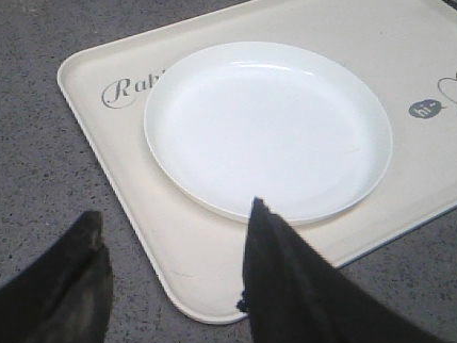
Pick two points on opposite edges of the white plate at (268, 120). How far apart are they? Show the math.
Real size ≈ 18.4 cm
Edge pixels: (143, 126), (391, 137)
Apparent size = √((391 - 143)² + (137 - 126)²) = 248 px
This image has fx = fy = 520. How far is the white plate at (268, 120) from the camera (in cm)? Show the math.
Distance = focal length × real size / apparent size = 520 × 18.4 / 248 = 38.6 cm
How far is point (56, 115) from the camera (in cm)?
41.8
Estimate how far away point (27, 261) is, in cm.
33.1
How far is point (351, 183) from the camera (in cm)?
37.0
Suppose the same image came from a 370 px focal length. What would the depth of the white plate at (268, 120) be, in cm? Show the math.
Distance = focal length × real size / apparent size = 370 × 18.4 / 248 = 27.5 cm
